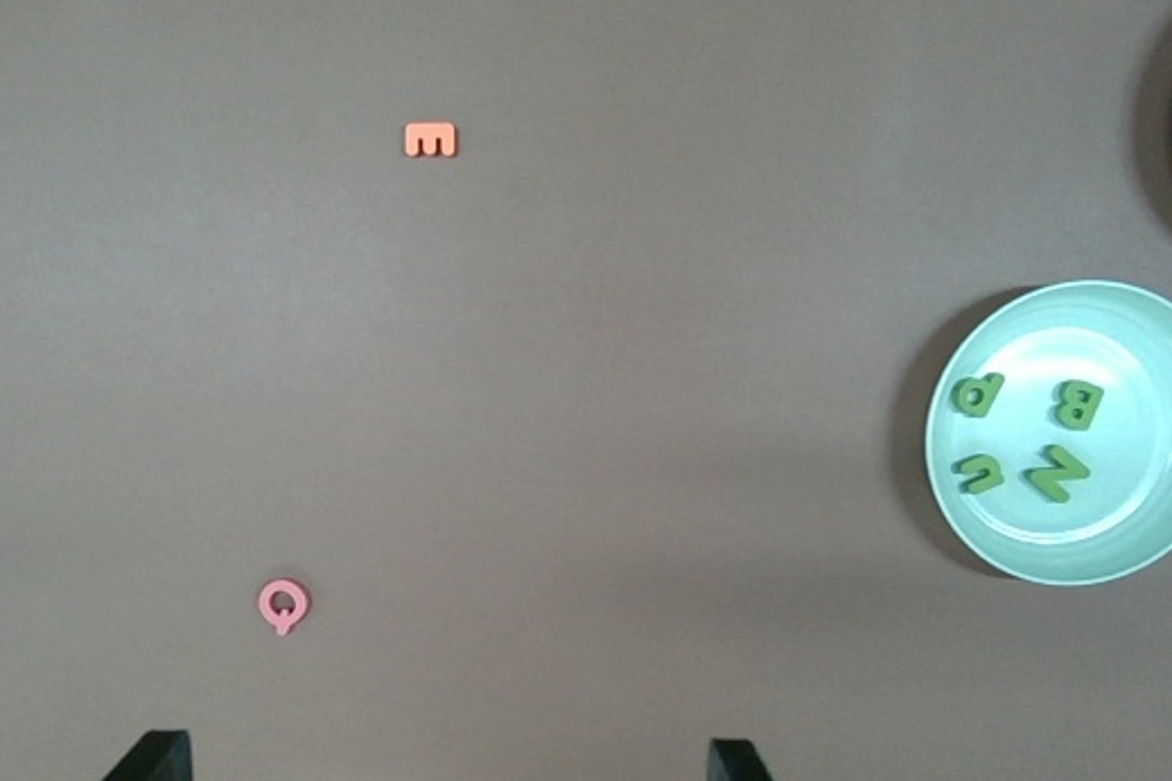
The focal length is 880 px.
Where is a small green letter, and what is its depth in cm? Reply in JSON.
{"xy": [974, 396], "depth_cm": 57.6}
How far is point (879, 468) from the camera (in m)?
0.592
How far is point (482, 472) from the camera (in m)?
0.596
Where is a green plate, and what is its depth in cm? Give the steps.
Location: (1073, 427)
Edge pixels: (1073, 283), (1073, 583)
Apparent size = 583 - 283 = 300 px
Physical size ≈ 19.7 cm
Distance from the camera = focal length × physical size / apparent size = 880 × 19.7 / 300 = 57.8 cm
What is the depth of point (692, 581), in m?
0.603
